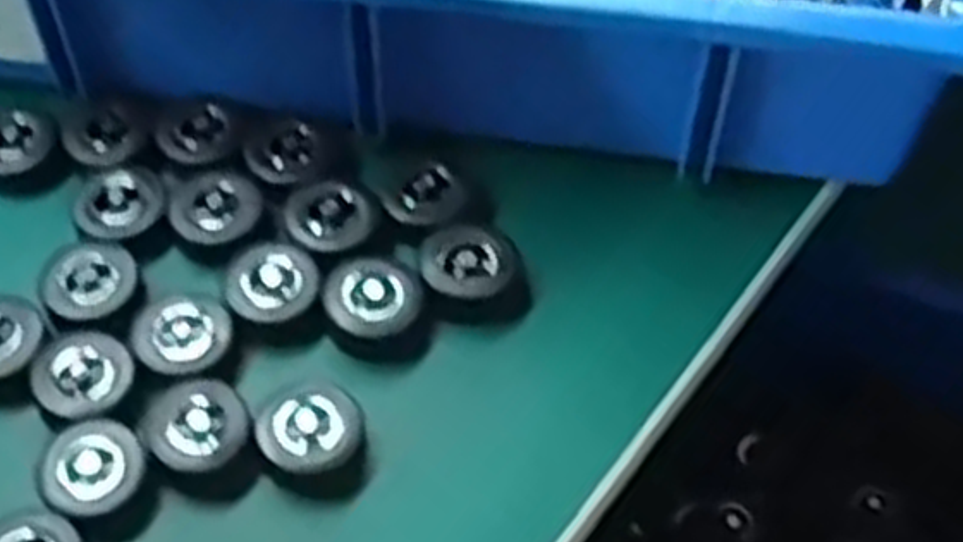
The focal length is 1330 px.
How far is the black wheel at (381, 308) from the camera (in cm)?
49.7
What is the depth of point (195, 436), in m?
0.461
